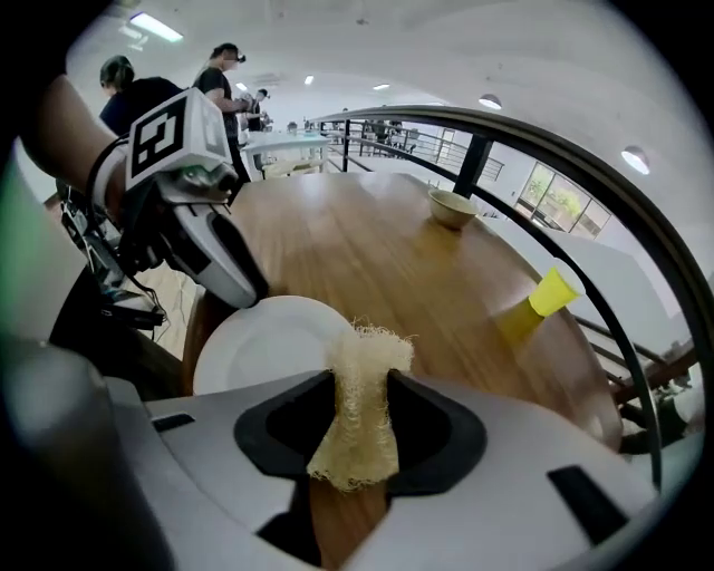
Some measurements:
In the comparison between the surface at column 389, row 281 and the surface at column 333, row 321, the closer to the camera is the surface at column 333, row 321.
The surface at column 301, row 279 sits 20.7 cm from the camera.
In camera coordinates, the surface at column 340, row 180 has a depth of 46.8 cm.
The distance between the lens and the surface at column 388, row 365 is 10.5 cm.
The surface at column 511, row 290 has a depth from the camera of 23.0 cm.
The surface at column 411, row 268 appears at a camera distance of 23.6 cm.
